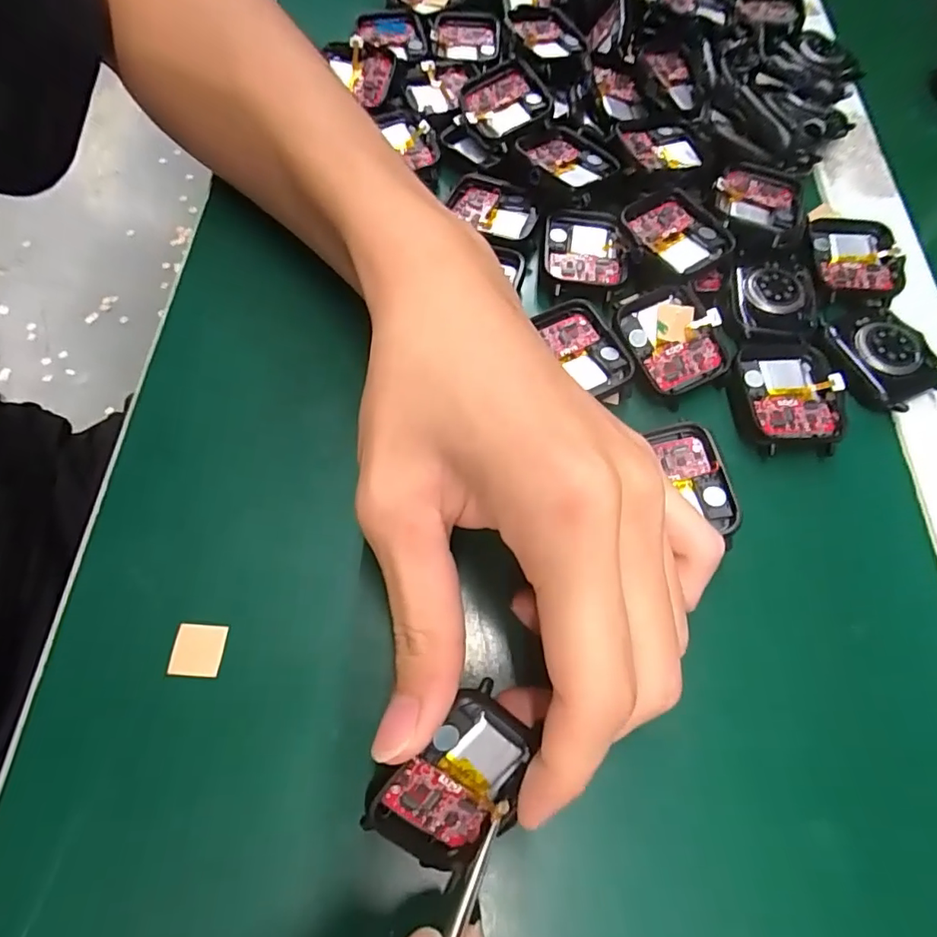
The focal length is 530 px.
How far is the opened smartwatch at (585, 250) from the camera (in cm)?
23.2
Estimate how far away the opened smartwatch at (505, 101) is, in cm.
25.2
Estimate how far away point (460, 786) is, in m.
0.141
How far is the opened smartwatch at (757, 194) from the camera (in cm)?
23.4
